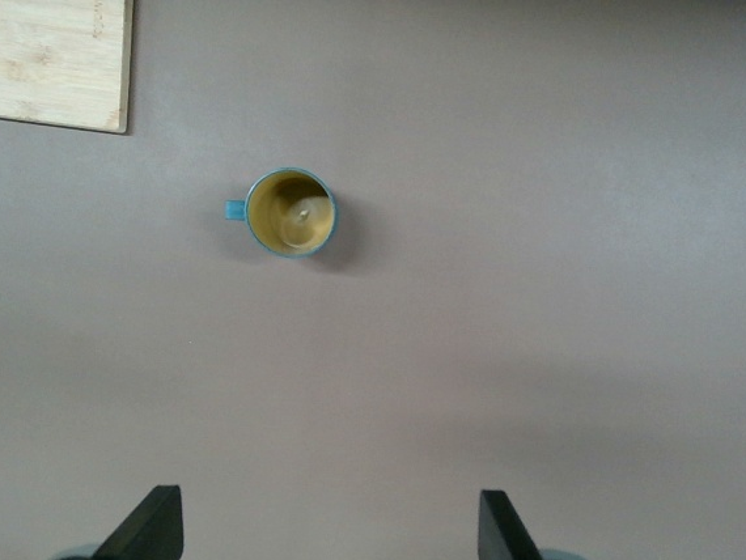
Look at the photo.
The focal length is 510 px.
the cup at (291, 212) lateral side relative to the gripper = left
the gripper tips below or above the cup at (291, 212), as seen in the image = below
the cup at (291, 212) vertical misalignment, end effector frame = up by 127 millimetres
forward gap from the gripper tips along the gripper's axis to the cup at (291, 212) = 408 millimetres
